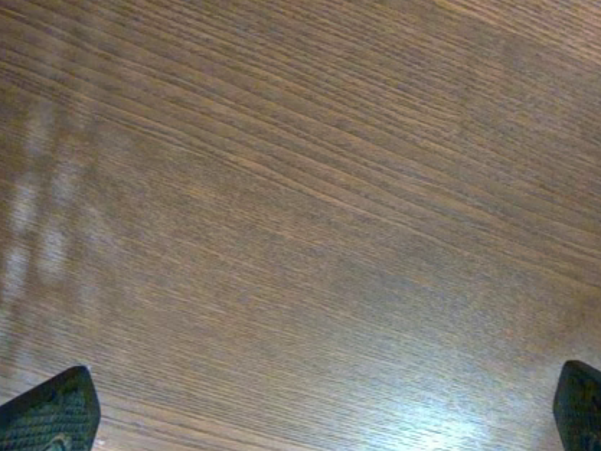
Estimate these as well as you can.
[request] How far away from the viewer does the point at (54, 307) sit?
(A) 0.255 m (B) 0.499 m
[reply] A
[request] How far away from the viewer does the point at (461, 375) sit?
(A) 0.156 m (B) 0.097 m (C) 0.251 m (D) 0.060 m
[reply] C
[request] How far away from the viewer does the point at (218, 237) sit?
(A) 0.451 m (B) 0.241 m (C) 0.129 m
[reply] B
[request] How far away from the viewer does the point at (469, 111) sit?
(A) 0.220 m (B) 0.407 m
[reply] A
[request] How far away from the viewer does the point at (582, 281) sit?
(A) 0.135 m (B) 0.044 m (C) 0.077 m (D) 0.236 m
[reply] D
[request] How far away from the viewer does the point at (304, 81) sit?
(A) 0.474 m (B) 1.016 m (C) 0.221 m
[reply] C
